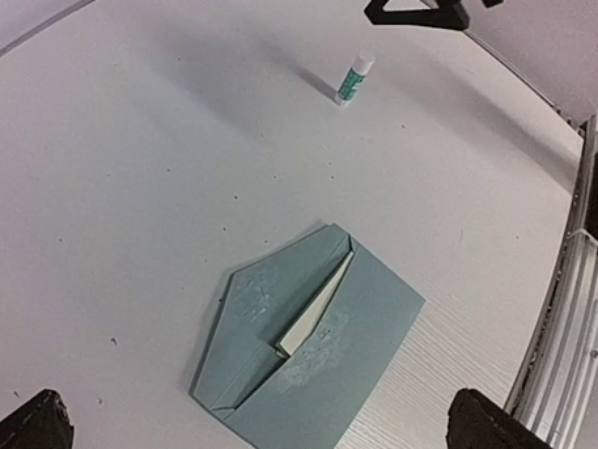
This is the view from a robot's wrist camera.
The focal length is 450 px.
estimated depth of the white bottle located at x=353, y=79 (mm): 493
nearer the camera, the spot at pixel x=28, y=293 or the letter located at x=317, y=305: spot at pixel x=28, y=293
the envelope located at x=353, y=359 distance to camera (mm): 407
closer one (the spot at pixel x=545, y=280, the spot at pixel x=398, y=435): spot at pixel x=398, y=435
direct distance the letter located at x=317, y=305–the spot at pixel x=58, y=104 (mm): 347
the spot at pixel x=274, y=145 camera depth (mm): 480
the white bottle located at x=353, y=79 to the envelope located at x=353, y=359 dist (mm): 306
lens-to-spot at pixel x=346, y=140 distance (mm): 512
